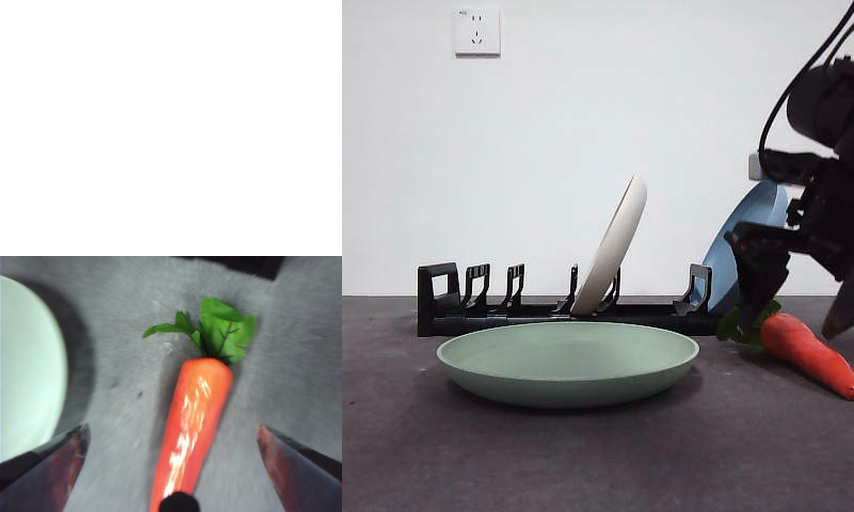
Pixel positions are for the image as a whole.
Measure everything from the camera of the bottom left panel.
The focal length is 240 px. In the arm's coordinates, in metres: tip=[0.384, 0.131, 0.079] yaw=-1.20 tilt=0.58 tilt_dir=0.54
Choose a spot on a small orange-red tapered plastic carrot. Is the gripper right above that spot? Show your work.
Small orange-red tapered plastic carrot: at (192, 410)
Where the gripper would land: (179, 429)
Gap right in the picture ≈ 0.010 m
Gap up in the picture ≈ 0.013 m
Picture right, in the arm's axes = (cos(yaw), sin(yaw)) = (cos(-1.20), sin(-1.20)) = (0.362, -0.932)
Picture up, in the arm's axes = (-sin(yaw), cos(yaw)) = (0.932, 0.362)
Move = gap right × picture right + gap up × picture up = 0.010 × (0.362, -0.932) + 0.013 × (0.932, 0.362) = (0.016, -0.005) m
Target = tip + move = (0.384, 0.131) + (0.016, -0.005) = (0.400, 0.126) m
Distance to move = √(0.016² + (-0.005)²) = 0.017 m
Lined up (within 0.02 m)? 0.017 < 0.02, so yes
